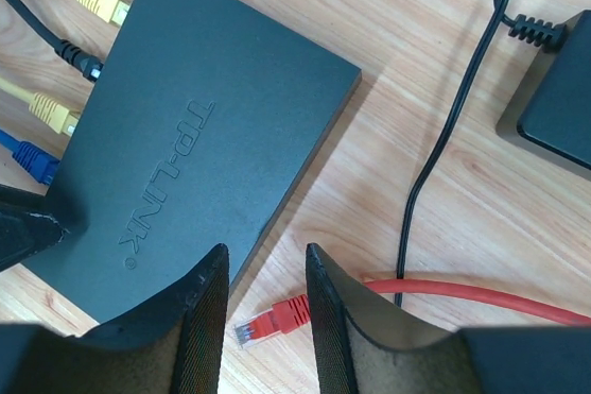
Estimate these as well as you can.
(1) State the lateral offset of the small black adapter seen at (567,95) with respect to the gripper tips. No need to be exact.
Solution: 10 cm to the right
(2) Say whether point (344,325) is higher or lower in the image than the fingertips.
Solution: lower
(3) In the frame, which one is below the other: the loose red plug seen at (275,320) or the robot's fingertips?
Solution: the loose red plug seen at (275,320)
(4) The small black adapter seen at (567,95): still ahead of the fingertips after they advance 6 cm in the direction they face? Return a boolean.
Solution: false
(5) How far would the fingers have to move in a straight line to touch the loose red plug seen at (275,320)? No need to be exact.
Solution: 4 cm
